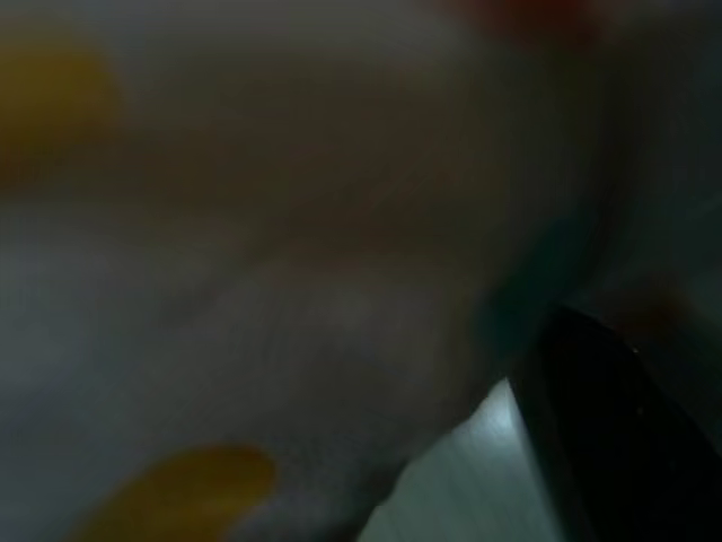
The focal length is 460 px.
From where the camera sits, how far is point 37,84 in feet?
0.341

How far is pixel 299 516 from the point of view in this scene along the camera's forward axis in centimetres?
6.8

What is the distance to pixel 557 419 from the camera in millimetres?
80

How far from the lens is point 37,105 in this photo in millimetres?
104
